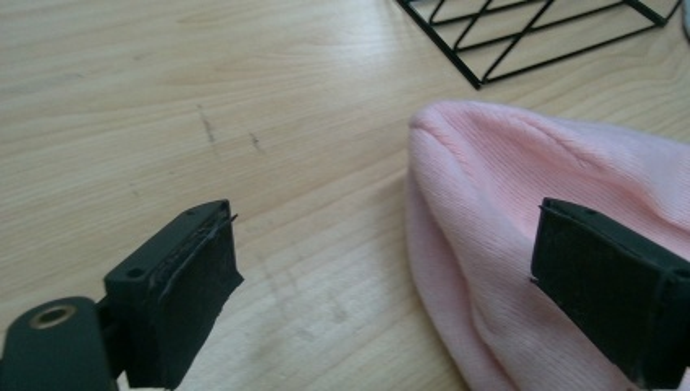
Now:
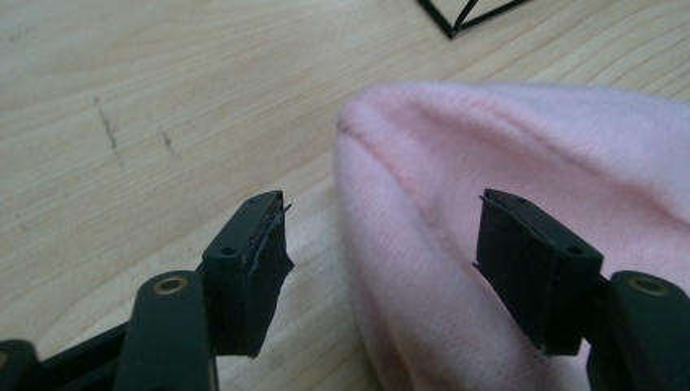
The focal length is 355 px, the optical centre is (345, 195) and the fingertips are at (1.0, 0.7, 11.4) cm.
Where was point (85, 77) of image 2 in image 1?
[191, 89]
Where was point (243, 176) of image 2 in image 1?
[315, 172]
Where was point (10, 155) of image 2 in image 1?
[129, 140]
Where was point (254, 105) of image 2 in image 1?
[325, 121]
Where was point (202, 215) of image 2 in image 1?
[281, 198]
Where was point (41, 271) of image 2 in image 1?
[147, 228]
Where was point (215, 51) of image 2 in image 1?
[295, 80]
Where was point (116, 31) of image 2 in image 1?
[217, 59]
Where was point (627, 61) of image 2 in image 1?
[614, 117]
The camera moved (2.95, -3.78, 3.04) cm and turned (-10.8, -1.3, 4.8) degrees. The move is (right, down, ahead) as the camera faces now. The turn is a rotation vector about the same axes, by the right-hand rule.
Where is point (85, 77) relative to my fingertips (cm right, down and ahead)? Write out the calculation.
Same point in image 1: (191, 89)
Lens distortion: small
With the camera's turn undone = (191, 89) rotated by (10.8, 1.3, -4.8) degrees = (178, 27)
Shift in x = 178 - 85 = 93 px
Pixels from centre = 178 - 345 = -167 px
Depth = (focal length * move right - pixels from centre * move ahead) / shift = (355 * 2.95 - (-167) * 3.04) / 93 = (1047.25 - (-507.68)) / 93 = 1554.93 / 93 = 16.7 cm
Right of the camera ~ -12.4 cm
Down from the camera ~ -5.7 cm
Offset = (right, down, depth) - fingertips = (-12.4, -5.7, 16.7) - (1.0, 0.7, 11.4) = (-13.4, -6.4, 5.3) cm
Between the fingers? no
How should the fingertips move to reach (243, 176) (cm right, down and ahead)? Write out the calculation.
Same point in image 1: (315, 172)
Lens distortion: small
With the camera's turn undone = (315, 172) rotated by (10.8, 1.3, -4.8) degrees = (318, 106)
Shift in x = 318 - 243 = 75 px
Pixels from centre = 318 - 345 = -27 px
Depth = (focal length * move right - pixels from centre * move ahead) / shift = (355 * 2.95 - (-27) * 3.04) / 75 = (1047.25 - (-82.08)) / 75 = 1129.33 / 75 = 15.1 cm
Right of the camera = (x - centre x) * depth / focal length = (243 - 345) * 15.1 / 355 = -4.3 cm
Down from the camera = (y - centre y) * depth / focal length = (176 - 195) * 15.1 / 355 = -0.8 cm
Offset = (right, down, depth) - fingertips = (-4.3, -0.8, 15.1) - (1.0, 0.7, 11.4) = (-5.3, -1.5, 3.7) cm
Between the fingers? no
